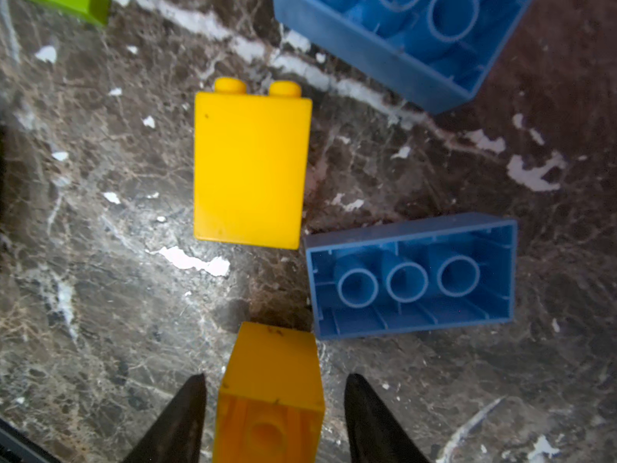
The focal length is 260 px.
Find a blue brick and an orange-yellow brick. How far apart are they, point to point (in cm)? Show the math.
Blue brick: pixel (410, 276), depth ≈ 8.9 cm
Orange-yellow brick: pixel (268, 404), depth ≈ 7.7 cm
Difference across the image ≈ 5.9 cm
Depth difference = 8.9 - 7.7 = 1.2 cm
Straight-line distance = √(difference across the image² + depth difference²) = √(5.9² + 1.2²) = 6.0 cm
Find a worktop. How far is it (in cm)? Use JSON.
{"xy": [106, 320], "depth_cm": 12.2}
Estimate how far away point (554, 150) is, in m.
0.10
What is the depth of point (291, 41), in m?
0.09
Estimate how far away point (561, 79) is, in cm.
9.0
